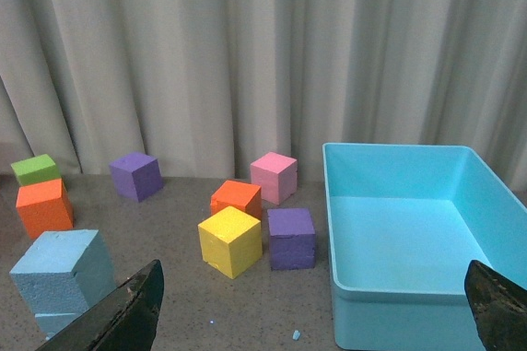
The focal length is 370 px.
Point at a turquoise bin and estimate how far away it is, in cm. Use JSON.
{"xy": [416, 211], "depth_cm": 60.8}
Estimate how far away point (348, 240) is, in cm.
54.3
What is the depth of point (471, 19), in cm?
59.6
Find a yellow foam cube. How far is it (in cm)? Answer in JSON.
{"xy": [230, 236], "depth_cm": 45.2}
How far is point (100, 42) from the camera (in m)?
0.576
